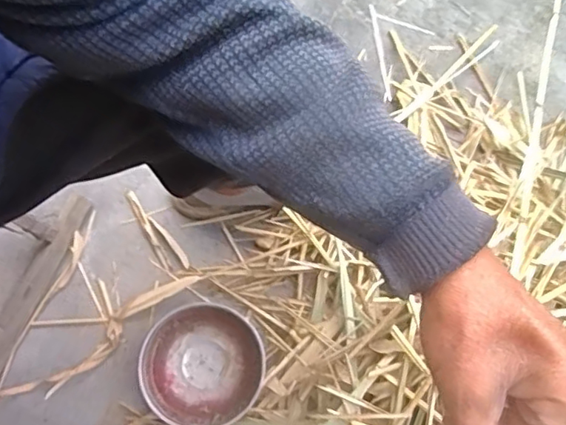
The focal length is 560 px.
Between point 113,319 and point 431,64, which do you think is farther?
point 431,64

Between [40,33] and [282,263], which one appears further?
[282,263]

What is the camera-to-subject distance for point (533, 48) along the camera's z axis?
94.1 cm

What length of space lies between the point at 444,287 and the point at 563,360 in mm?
62

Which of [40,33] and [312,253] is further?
[312,253]

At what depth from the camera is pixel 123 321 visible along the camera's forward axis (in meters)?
0.80

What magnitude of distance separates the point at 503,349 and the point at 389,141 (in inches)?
4.60

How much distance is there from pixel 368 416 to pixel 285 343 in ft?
0.61

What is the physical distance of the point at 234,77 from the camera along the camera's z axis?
0.29 meters

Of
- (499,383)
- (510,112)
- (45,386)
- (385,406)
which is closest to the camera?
(499,383)

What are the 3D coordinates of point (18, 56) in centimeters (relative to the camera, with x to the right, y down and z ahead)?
(-17.7, -10.4, 37.9)

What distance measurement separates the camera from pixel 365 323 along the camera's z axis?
72.0 centimetres

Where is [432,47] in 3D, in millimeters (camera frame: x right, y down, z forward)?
(251, -277, 939)

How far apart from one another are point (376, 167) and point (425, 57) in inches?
28.17

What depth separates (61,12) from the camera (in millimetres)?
279

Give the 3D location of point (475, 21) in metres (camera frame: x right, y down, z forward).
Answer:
(0.326, -0.324, 0.949)

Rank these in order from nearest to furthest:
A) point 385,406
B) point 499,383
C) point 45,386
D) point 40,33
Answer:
1. point 499,383
2. point 40,33
3. point 385,406
4. point 45,386

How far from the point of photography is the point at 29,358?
80.9cm

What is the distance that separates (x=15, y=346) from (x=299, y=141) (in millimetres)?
671

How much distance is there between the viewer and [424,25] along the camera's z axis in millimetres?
953

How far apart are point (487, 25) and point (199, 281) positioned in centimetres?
63.7

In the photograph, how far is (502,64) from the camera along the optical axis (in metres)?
0.94

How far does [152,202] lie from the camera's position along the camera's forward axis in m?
0.86
